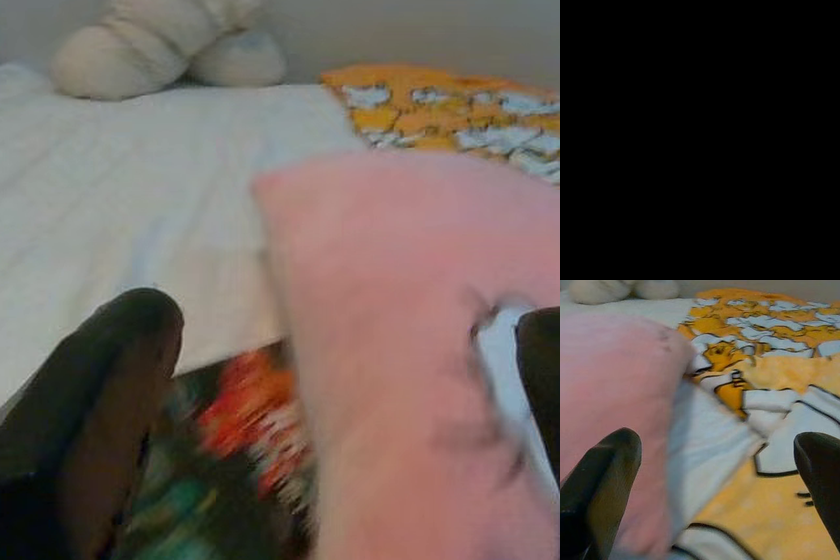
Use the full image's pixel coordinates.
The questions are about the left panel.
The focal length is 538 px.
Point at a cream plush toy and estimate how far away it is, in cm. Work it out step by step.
Location: (162, 29)
Endpoints: (65, 40), (256, 22)
Apparent size = √((256 - 65)² + (40 - 22)²) = 192 px
True size ≈ 37.6 cm
Depth = focal length × true size / apparent size = 538 × 37.6 / 192 = 105.4 cm
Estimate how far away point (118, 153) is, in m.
0.747
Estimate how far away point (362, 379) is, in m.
0.221
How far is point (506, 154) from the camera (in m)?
0.789
